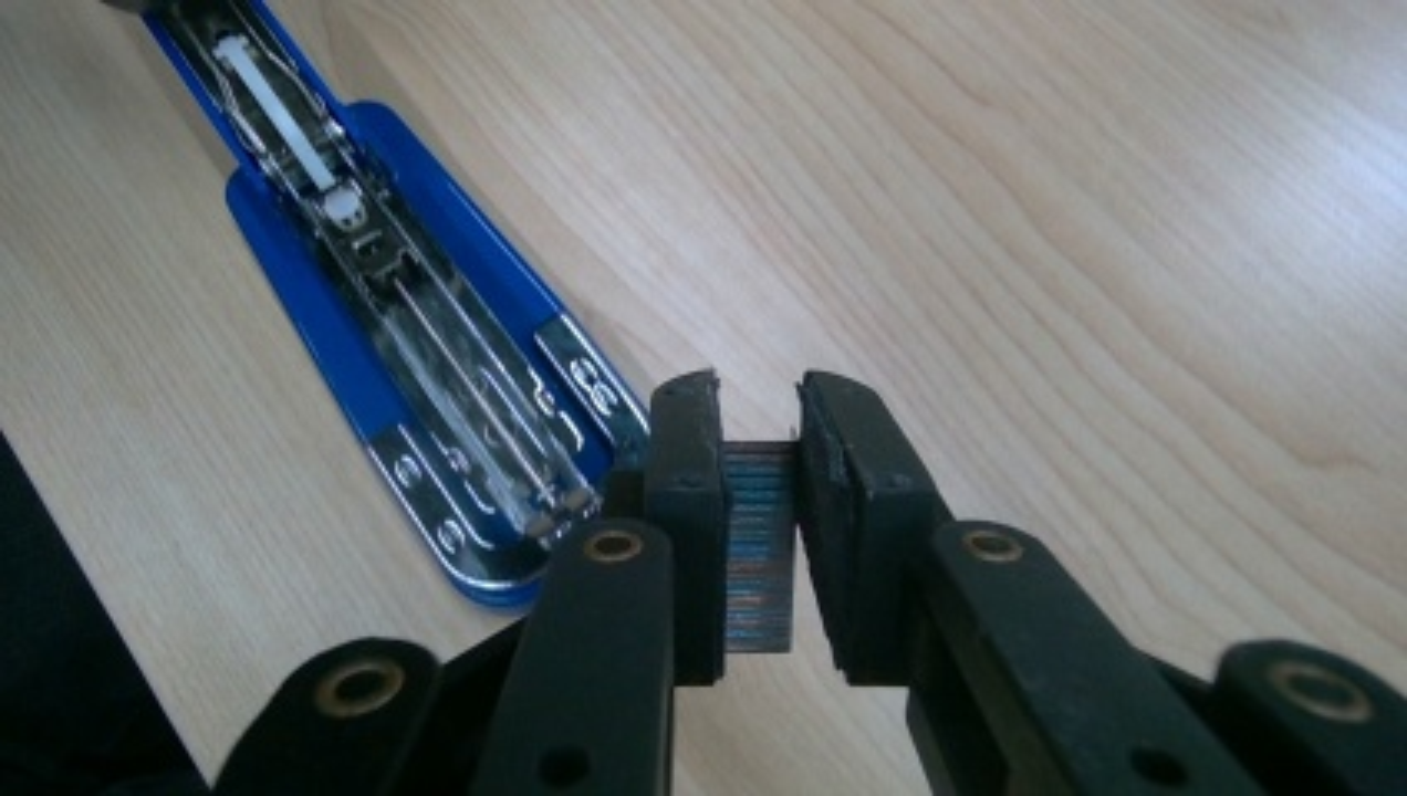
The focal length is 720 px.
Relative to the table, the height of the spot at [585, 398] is 17 mm.
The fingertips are 63 mm off the table.
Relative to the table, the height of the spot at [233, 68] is 32 mm.
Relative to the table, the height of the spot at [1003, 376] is 0 mm.
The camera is 172 mm above the table.
